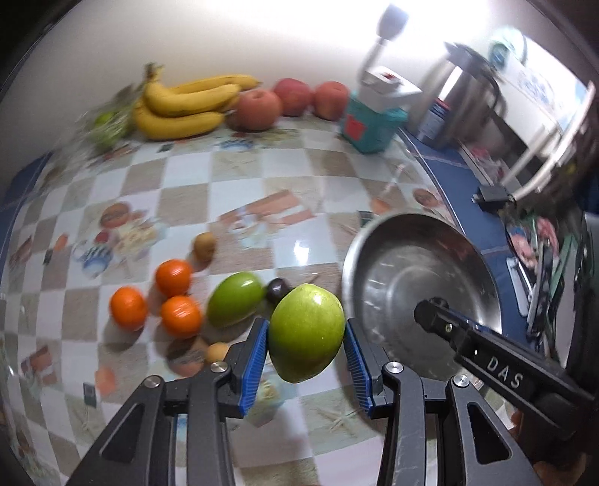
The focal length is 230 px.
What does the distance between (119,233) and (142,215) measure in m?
0.036

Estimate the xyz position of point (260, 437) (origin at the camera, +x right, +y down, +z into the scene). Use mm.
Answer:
(-37, 150, 154)

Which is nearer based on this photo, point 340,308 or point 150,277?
point 340,308

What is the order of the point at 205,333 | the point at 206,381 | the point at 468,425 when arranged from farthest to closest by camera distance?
1. the point at 205,333
2. the point at 206,381
3. the point at 468,425

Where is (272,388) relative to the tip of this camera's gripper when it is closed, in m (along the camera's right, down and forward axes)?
(-0.026, 0.074, 0.046)

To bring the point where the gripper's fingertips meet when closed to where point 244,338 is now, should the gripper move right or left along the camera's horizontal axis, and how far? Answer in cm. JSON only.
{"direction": "left", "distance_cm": 5.2}

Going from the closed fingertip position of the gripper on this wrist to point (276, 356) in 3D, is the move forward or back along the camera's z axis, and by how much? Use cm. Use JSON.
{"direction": "back", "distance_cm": 1.9}

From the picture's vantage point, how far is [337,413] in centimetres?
17.5

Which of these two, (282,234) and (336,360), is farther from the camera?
(282,234)

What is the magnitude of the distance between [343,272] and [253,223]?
111mm

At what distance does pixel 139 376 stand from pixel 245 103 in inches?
14.62

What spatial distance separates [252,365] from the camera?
8.3 centimetres

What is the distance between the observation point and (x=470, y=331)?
84mm

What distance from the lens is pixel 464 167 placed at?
0.423 m

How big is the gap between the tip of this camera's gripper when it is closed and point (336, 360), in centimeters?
9.2

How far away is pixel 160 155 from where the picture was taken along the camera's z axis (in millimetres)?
265

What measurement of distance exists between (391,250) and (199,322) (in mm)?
220

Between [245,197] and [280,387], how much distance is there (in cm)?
20.7

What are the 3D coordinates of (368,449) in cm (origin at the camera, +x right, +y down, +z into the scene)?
(6.2, 17.7, 15.9)

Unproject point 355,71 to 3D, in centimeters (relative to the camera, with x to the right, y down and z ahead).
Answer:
(11.1, -41.5, 35.7)

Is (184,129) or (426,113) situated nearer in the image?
(184,129)

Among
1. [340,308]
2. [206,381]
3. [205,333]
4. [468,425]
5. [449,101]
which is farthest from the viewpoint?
[449,101]

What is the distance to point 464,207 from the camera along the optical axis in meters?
0.343

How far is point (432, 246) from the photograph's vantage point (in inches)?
10.75

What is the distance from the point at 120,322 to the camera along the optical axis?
0.144 metres

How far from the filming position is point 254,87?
0.995ft

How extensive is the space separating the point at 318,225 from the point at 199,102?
0.263 m
